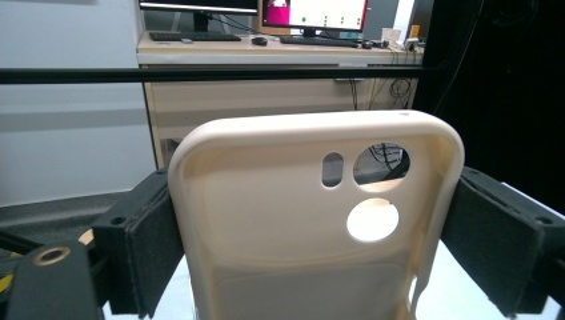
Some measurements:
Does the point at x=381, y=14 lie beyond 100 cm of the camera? yep
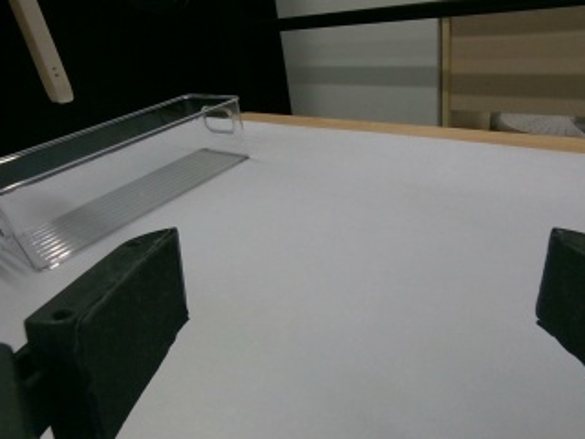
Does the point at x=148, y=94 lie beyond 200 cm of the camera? nope
